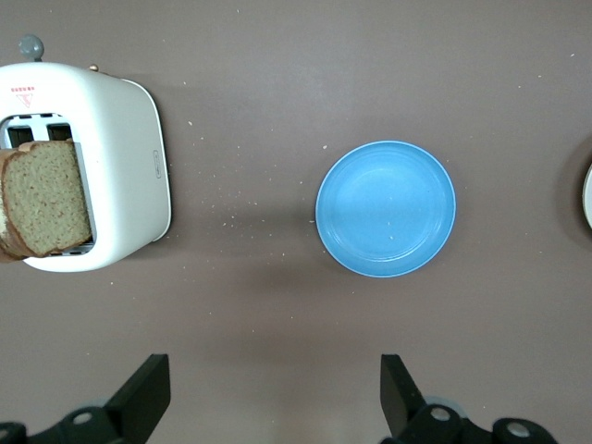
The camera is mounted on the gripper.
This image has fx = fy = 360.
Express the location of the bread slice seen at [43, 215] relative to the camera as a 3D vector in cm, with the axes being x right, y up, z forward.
(-24.4, 1.1, 33.9)
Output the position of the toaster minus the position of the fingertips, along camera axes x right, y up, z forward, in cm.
(-23.7, 18.7, 18.9)
